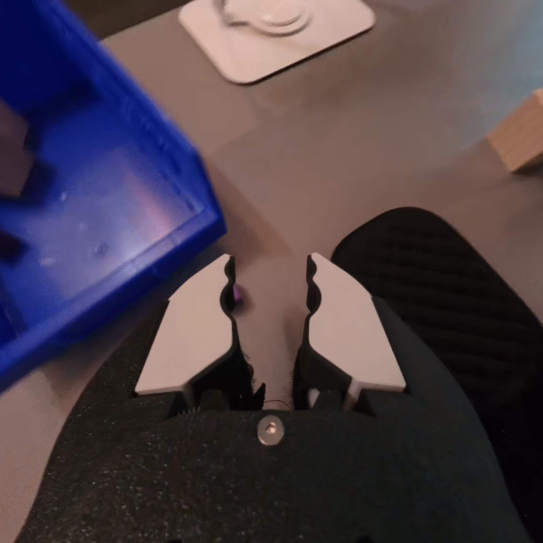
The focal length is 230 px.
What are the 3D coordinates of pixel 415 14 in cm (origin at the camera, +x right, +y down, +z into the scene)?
(19.8, -35.3, 31.3)

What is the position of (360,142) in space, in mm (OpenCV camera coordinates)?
(99, -144, 255)

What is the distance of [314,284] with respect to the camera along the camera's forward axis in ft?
0.329

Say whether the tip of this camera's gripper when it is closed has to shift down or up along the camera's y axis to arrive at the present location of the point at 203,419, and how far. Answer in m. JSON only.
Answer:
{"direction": "down", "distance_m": 0.042}

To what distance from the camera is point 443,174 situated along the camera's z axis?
24.4 cm

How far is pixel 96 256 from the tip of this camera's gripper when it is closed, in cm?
17.8

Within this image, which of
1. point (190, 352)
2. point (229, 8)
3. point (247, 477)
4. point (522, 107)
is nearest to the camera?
point (247, 477)

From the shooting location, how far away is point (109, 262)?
8.36 inches

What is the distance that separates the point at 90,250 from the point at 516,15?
614mm

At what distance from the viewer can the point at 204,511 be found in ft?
0.130

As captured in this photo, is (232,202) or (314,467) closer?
(314,467)

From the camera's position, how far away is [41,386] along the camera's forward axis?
0.606ft

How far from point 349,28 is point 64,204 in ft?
1.329

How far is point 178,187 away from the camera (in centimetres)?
22.9

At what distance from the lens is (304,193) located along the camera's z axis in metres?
0.237

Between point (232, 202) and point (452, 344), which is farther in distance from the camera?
point (232, 202)

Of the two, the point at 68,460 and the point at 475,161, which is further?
the point at 475,161

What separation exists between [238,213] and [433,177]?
211 mm

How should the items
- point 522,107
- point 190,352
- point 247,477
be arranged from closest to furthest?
1. point 247,477
2. point 190,352
3. point 522,107

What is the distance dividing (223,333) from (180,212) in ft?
0.604

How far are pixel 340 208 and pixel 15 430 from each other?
1.090ft

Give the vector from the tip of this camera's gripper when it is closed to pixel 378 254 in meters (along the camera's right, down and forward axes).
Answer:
(0.094, -0.007, 0.055)

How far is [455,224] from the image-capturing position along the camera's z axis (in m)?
0.228

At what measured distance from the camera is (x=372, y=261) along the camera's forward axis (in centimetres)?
19.8

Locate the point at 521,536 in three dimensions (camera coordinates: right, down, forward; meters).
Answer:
(0.043, 0.046, 0.039)

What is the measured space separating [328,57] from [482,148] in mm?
214

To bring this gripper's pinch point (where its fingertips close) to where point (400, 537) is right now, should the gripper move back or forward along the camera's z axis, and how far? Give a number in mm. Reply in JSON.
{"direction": "back", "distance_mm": 108}
